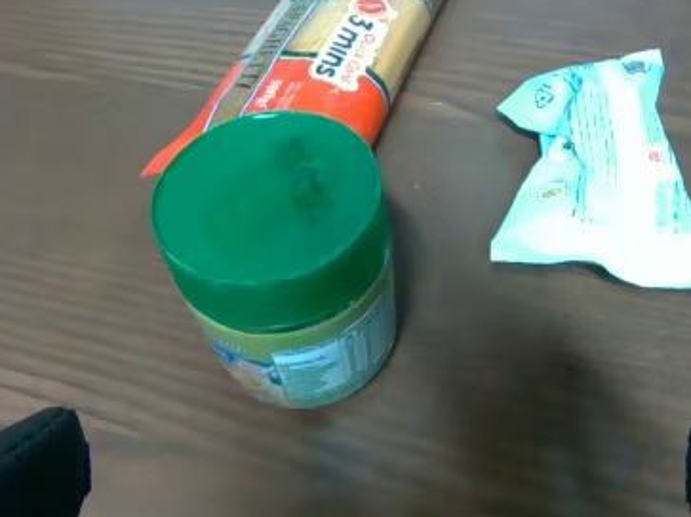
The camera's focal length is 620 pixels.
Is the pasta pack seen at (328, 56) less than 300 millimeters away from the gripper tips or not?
Yes.
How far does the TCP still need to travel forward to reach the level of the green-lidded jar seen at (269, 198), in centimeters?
8.6 centimeters.
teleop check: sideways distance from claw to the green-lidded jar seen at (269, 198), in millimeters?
Left: 31 millimeters.
